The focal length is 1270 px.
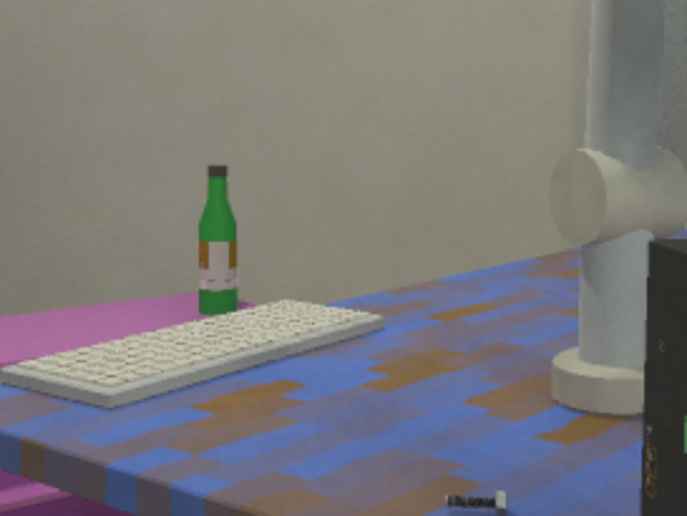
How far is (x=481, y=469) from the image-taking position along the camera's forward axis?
0.854 meters

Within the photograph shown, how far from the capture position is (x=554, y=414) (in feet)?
3.218

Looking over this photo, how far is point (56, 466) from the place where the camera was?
91.0cm

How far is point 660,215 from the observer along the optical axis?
37.99 inches

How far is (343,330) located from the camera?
4.017ft

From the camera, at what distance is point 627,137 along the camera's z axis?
3.118 ft

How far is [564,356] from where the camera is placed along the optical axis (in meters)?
1.018
